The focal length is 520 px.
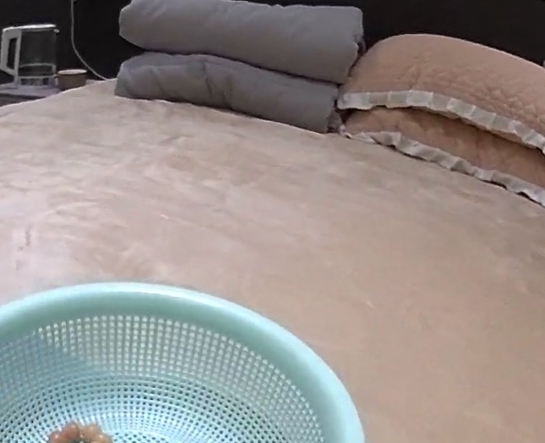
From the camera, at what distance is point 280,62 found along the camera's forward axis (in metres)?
1.295

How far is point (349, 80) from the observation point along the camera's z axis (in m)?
1.322

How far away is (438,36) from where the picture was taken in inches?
53.97

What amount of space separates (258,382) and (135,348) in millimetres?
78

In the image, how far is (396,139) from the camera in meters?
1.299

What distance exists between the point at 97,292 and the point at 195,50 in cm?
116.5

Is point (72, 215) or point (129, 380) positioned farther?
point (72, 215)

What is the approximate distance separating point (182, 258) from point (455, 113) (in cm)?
96.1

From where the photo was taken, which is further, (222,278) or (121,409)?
(222,278)

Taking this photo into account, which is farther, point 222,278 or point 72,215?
point 72,215

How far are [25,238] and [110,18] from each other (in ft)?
5.124

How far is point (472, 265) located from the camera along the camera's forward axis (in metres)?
0.657

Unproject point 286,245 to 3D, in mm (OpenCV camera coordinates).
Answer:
(16, 26, 579)

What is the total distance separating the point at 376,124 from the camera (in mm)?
1317

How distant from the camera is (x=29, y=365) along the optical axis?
0.260 meters

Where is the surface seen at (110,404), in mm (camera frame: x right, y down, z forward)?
(-98, 110, 292)

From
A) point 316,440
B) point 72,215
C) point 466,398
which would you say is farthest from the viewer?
point 72,215

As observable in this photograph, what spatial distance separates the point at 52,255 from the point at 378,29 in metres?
1.393

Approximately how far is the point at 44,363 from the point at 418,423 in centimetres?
25.5

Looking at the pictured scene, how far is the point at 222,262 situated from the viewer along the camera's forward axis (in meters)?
0.507

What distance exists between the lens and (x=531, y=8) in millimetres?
1414

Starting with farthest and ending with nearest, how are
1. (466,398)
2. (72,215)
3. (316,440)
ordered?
(72,215) > (466,398) > (316,440)

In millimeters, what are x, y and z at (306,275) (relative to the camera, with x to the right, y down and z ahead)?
(34, 53, 519)
